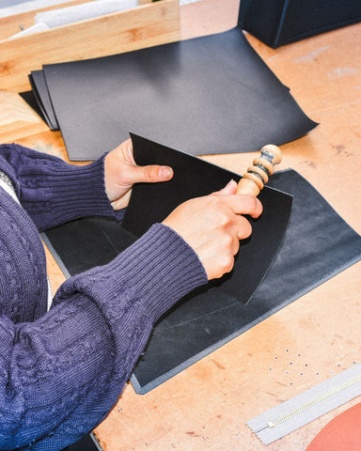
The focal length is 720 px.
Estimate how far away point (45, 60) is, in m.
1.23
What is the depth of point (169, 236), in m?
0.84
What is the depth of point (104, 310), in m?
0.78
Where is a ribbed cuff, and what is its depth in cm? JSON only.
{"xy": [154, 272], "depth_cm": 82.4}
